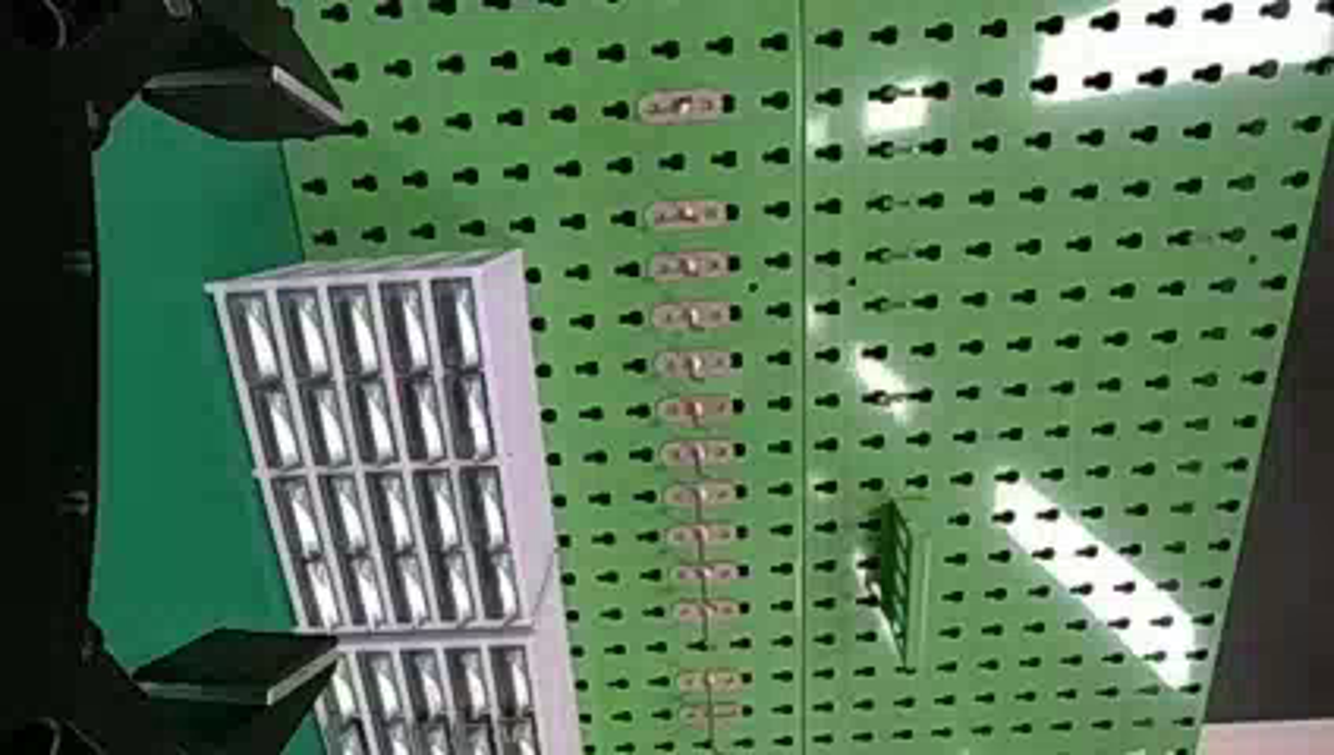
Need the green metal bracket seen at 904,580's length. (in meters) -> 0.167
